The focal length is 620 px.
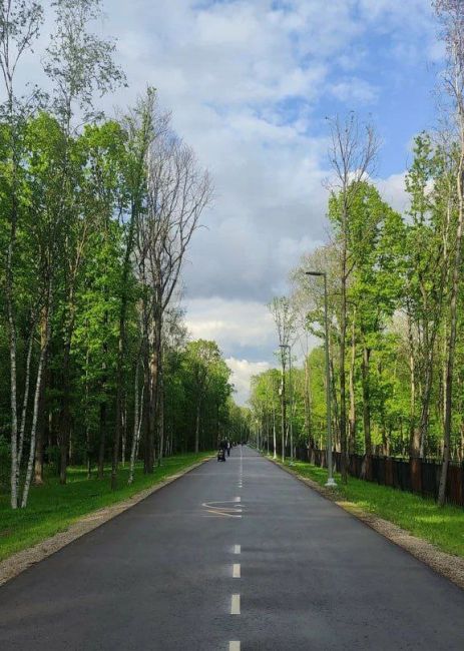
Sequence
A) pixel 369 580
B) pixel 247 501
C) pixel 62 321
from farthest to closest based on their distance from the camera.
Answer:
pixel 62 321 > pixel 247 501 > pixel 369 580

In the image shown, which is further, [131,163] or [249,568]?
[131,163]

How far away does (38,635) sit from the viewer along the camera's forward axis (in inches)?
240

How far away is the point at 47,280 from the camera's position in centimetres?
2258

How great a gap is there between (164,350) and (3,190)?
41000 millimetres

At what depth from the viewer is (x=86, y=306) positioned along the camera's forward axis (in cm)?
3234

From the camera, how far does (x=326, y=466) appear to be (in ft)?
148

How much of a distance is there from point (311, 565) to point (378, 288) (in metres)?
26.3

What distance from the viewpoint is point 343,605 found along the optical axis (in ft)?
23.7

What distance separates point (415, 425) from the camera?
4006 cm

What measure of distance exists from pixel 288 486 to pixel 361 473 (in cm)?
865

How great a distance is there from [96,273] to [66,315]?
271 cm

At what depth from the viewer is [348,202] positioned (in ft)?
104

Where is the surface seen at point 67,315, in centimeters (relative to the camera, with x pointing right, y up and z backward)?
(-830, 48, -3134)

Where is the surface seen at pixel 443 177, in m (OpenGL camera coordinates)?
(9.62, 6.72, -28.23)

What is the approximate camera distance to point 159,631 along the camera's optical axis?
619 centimetres

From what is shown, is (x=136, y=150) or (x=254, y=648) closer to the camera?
(x=254, y=648)

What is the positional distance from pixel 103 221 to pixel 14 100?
28.0 feet

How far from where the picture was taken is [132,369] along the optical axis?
43.3 m

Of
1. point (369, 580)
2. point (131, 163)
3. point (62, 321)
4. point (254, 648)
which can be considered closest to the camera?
point (254, 648)

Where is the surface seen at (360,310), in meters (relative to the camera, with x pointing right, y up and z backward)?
(7.37, 0.83, -35.66)

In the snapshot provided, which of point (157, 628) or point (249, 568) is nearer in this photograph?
point (157, 628)

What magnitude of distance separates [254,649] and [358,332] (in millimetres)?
31698
